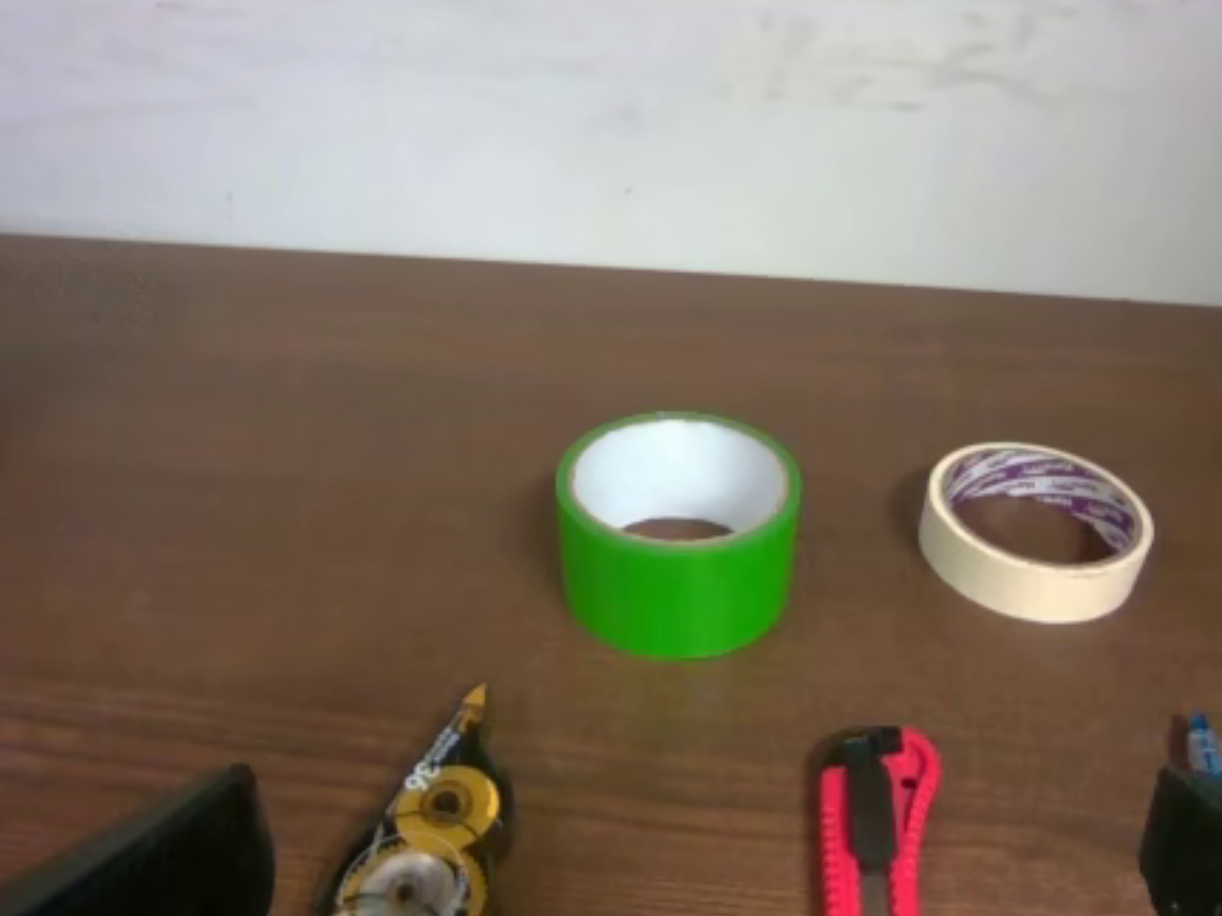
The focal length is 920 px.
compared to the green tape roll at (676, 596), the cream tape roll at (1041, 591) is more to the right in this shot.
In this picture, the red box cutter is positioned, with respect to the green tape roll at (676, 596), to the right.
Vertical direction in the photo, the red box cutter to the green tape roll at (676, 596): up.
